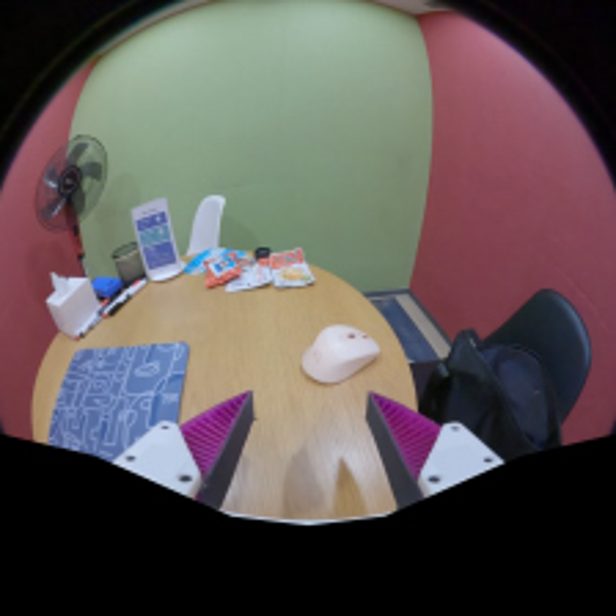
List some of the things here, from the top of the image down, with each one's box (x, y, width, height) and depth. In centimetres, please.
- white chair: [187, 195, 39, 61], 95.3 cm
- white sign stand: [132, 198, 52, 82], 45.0 cm
- mesh pen holder: [113, 242, 33, 44], 47.5 cm
- orange snack packet: [206, 253, 36, 36], 50.4 cm
- white computer mouse: [302, 324, 78, 58], 30.2 cm

